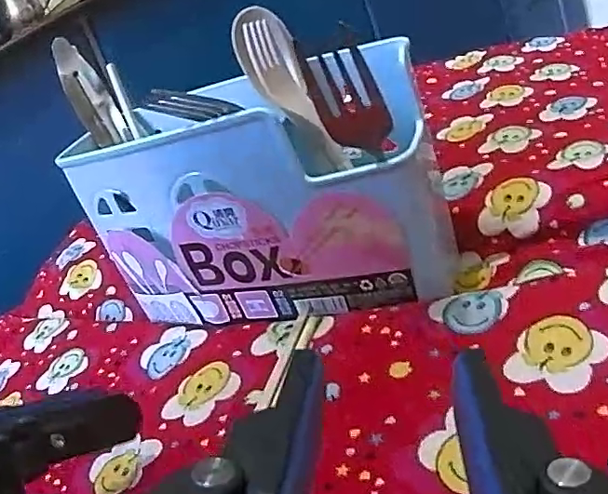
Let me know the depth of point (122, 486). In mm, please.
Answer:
234 mm.
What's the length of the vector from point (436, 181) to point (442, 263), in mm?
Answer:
39 mm.
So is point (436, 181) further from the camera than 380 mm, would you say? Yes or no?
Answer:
No.
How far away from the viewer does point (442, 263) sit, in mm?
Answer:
264 mm.
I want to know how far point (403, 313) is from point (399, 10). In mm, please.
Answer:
906 mm.
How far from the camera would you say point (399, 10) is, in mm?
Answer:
1012 mm.
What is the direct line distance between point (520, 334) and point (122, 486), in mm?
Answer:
185 mm.
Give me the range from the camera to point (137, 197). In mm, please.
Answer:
278 mm.
